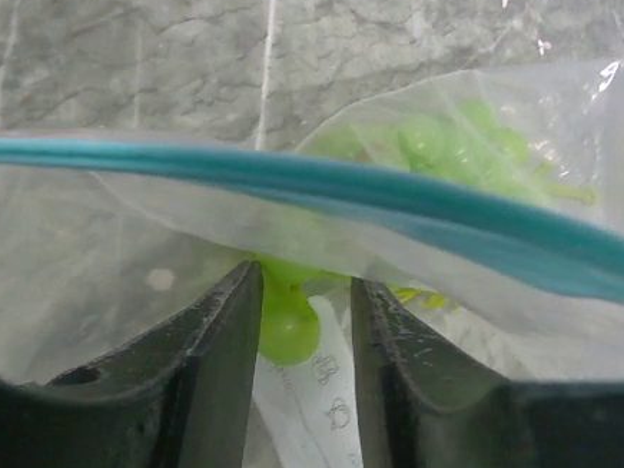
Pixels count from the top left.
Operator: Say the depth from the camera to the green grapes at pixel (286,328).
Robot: 6.8 inches
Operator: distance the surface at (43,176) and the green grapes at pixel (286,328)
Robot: 3.1 inches
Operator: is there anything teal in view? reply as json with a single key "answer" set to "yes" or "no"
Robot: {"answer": "yes"}
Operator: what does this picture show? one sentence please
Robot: a black two-fingered gripper is reaching toward green grapes in a clear plastic bag with a teal strip, on a grey marbled surface.
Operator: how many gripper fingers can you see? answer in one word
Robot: two
